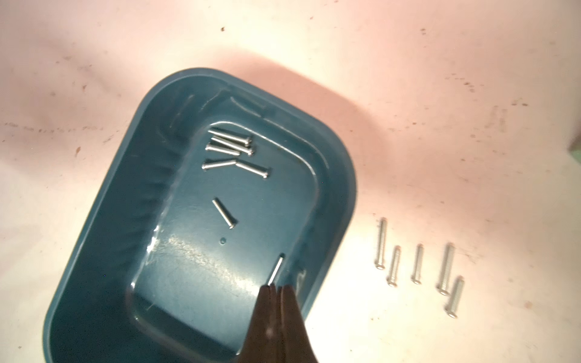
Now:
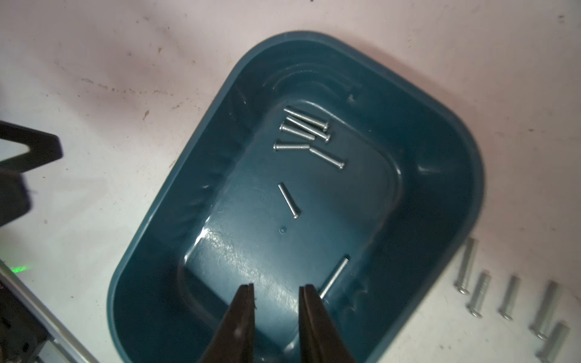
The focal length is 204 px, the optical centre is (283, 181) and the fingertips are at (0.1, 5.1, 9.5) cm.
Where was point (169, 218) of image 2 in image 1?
[105, 247]
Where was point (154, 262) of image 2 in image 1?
[97, 293]
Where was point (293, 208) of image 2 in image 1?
[229, 219]
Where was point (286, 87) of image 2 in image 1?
[207, 111]
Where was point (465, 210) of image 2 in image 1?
[346, 201]
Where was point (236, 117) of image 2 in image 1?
[158, 145]
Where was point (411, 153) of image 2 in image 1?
[318, 157]
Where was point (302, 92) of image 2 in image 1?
[222, 114]
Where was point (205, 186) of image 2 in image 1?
[140, 212]
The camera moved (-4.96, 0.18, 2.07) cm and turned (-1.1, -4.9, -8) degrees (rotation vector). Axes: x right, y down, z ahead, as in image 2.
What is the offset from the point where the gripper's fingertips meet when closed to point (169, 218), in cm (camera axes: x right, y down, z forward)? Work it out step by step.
In image 1: (105, 247)
Lens distortion: small
Without the rotation = (105, 247) rotated by (1.1, 4.9, 8) degrees = (128, 216)
Disparity in x = 128 - 169 = -41 px
Pixels from centre = 128 - 283 = -155 px
Depth = (focal length × move right - pixels from centre × move ahead) / disparity = (204 × (-4.96) - (-155) × 2.07) / (-41) = (-1011.84 - (-320.85)) / (-41) = -690.99 / (-41) = 16.9 cm
Right of the camera ≈ -9.6 cm
Down from the camera ≈ 2.9 cm
Offset = (right, down, depth) - fingertips = (-9.6, 2.9, 16.9) - (0.1, 5.1, 9.5) = (-9.7, -2.2, 7.4) cm
Would the fingertips close on that exact spot? no
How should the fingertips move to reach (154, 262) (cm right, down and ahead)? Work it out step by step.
In image 1: (97, 293)
Lens distortion: small
Without the rotation = (97, 293) rotated by (1.1, 4.9, 8) degrees = (116, 257)
Disparity in x = 116 - 154 = -38 px
Pixels from centre = 116 - 283 = -167 px
Depth = (focal length × move right - pixels from centre × move ahead) / disparity = (204 × (-4.96) - (-167) × 2.07) / (-38) = (-1011.84 - (-345.69)) / (-38) = -666.15 / (-38) = 17.5 cm
Right of the camera ≈ -11.2 cm
Down from the camera ≈ 6.5 cm
Offset = (right, down, depth) - fingertips = (-11.2, 6.5, 17.5) - (0.1, 5.1, 9.5) = (-11.3, 1.4, 8.0) cm
Would the fingertips close on that exact spot? no
